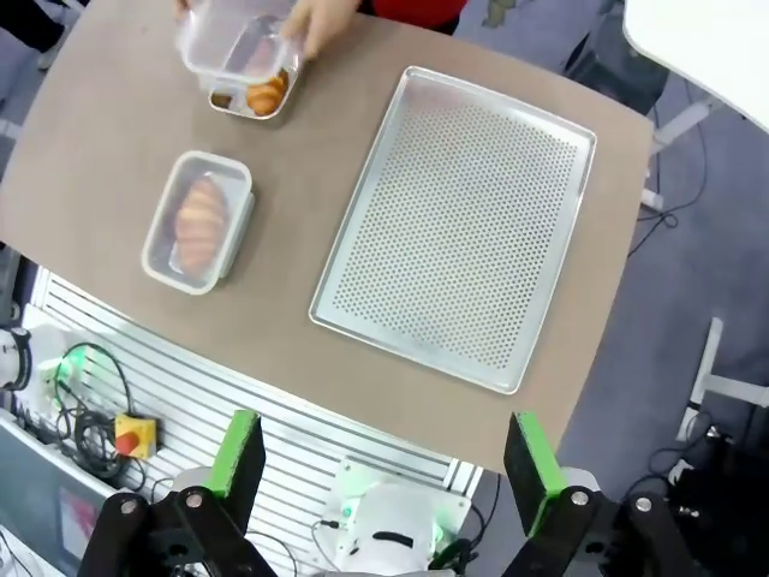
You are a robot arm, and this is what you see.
the perforated tray broader than 20 cm
Yes

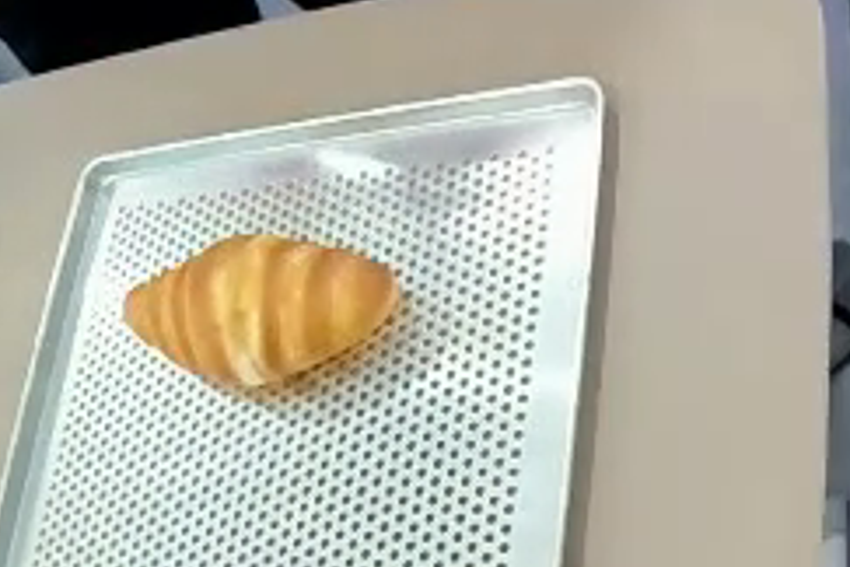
the roll broader than 10 cm
No

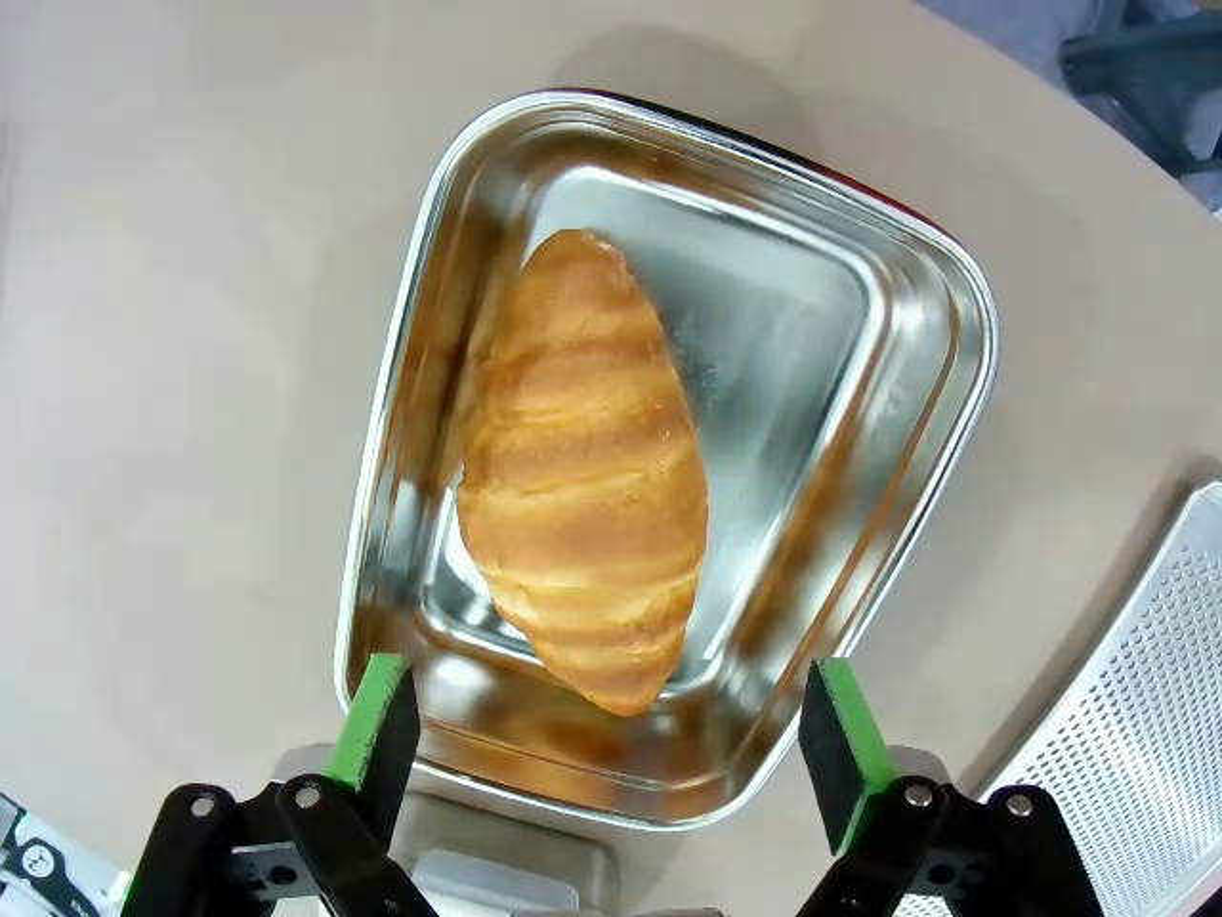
the bread broader than 10 cm
No

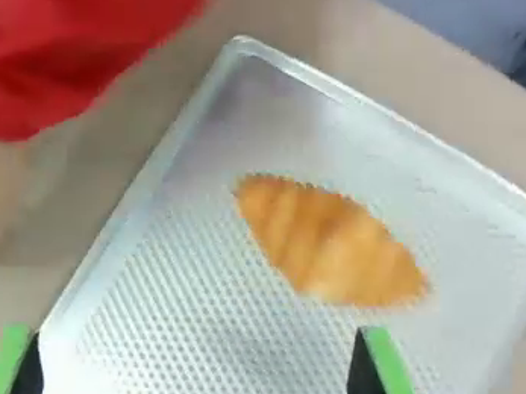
the croissant-shaped bread broader than 10 cm
No

